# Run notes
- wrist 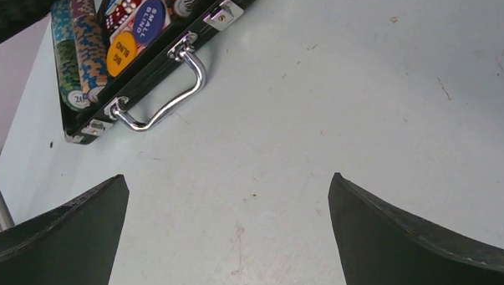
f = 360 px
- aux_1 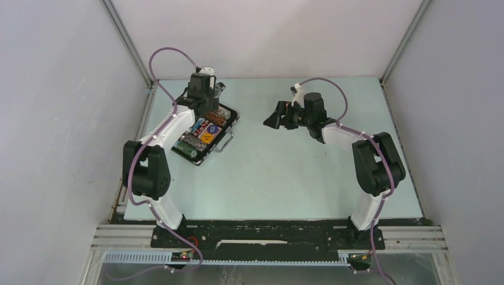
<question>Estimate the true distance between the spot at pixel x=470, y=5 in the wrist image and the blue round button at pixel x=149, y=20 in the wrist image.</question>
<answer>26.8 centimetres</answer>
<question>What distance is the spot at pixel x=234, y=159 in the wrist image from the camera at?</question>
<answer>30.2 centimetres</answer>
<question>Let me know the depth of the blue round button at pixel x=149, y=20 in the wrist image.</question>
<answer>35.0 centimetres</answer>
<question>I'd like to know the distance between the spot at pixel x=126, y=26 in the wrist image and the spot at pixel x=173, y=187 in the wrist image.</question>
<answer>18.4 centimetres</answer>
